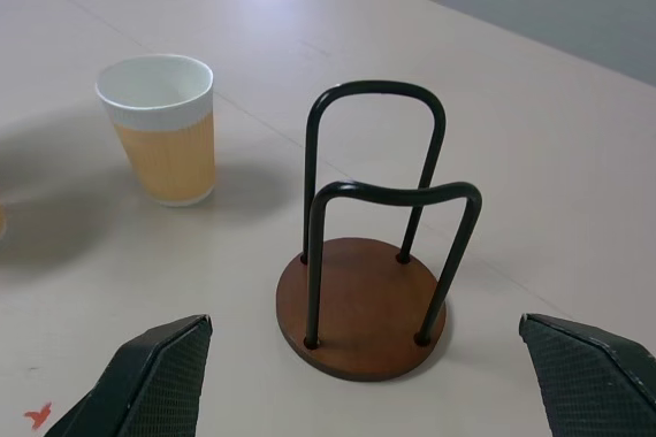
The real-world length of the cup at x=155, y=97 comes to approximately 9.9 cm.
The scene depth at the cup at x=155, y=97 is 31.7 cm.
The cup at x=155, y=97 is approximately 6.1 cm in width.
